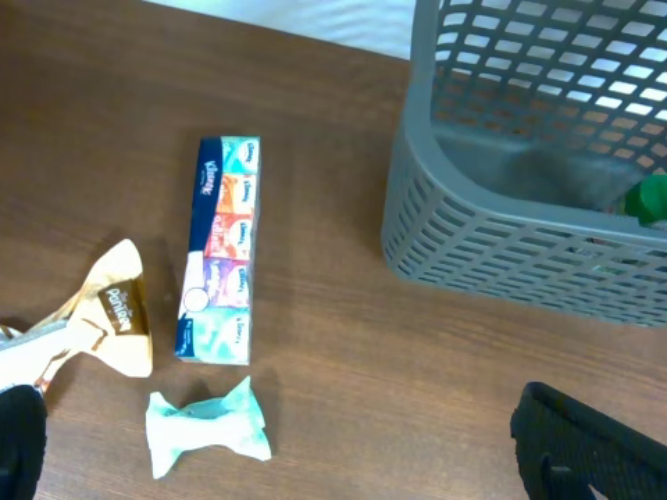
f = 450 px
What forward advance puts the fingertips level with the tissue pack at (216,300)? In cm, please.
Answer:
Roughly 32.9cm
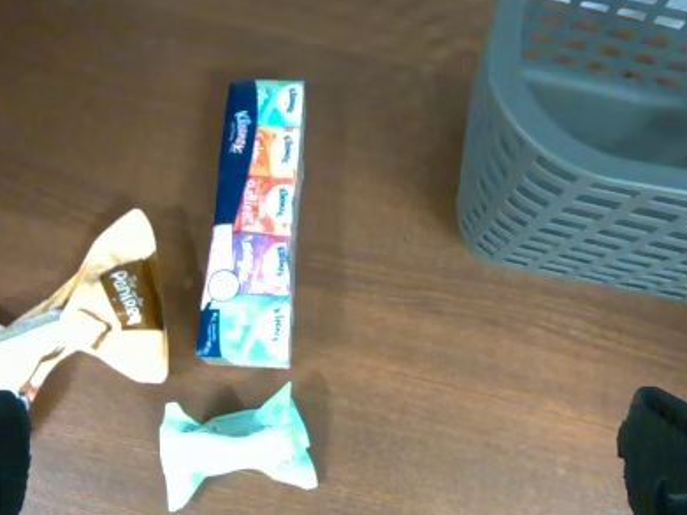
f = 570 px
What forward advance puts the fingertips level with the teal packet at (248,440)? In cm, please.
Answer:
Roughly 24.4cm
